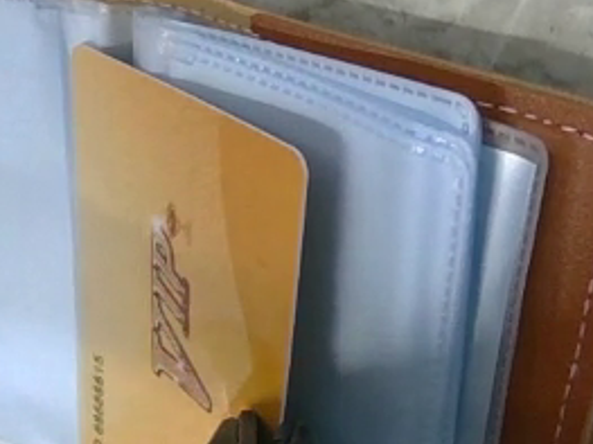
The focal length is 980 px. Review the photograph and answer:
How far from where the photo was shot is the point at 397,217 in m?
0.123

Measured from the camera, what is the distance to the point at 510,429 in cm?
12.3

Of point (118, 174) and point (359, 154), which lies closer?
point (359, 154)

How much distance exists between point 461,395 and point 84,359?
8.1cm

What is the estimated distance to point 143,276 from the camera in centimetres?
16.0

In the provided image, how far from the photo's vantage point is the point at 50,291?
0.179m

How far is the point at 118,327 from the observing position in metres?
0.169

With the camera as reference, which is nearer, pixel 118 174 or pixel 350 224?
pixel 350 224

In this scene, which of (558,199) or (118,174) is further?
(118,174)

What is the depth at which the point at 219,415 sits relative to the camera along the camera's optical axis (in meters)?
0.154

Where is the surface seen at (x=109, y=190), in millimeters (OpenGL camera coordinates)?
(-30, 5, -160)

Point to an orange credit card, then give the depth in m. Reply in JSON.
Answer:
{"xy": [179, 278], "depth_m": 0.152}

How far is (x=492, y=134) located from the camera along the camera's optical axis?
4.48 inches

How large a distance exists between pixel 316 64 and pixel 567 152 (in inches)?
1.35

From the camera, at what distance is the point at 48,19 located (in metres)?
0.156

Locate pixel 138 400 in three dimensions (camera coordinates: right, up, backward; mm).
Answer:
(-28, -32, -171)

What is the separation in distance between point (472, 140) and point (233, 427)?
5.2cm

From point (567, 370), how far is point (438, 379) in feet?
0.056
